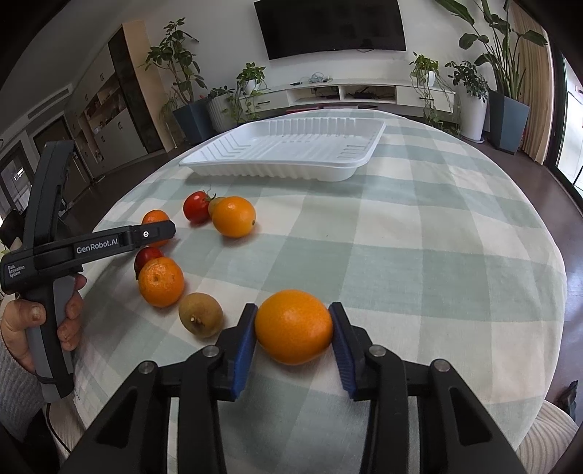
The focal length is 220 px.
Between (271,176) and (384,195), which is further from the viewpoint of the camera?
(271,176)

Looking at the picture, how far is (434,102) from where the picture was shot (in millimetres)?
1262

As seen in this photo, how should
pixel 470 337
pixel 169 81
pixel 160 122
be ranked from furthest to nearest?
pixel 160 122
pixel 169 81
pixel 470 337

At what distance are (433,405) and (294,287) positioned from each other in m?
0.110

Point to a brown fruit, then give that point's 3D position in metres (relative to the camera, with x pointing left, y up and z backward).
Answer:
(200, 314), at (0.053, -0.036, -0.119)

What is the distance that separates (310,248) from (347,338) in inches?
3.50

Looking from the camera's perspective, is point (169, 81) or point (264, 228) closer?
point (264, 228)

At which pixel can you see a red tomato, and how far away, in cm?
(146, 255), 16.2 cm

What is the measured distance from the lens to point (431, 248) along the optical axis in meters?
0.141

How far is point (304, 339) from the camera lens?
0.305ft

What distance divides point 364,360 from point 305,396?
0.149ft

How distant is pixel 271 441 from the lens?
0.265 ft

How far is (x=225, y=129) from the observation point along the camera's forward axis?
2088 millimetres

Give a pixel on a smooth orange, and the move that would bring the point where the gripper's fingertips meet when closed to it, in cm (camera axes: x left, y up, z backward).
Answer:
(293,326), offset (0.0, 0.4, 3.5)

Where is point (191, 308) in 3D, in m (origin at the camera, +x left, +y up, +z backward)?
(0.059, -0.032, -0.119)

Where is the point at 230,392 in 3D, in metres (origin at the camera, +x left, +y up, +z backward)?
(0.021, -0.047, -0.063)

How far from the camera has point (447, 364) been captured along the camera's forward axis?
0.201 ft

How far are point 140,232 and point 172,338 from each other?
0.097m

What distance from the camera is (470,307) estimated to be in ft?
0.341

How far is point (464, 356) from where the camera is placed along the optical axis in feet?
0.285
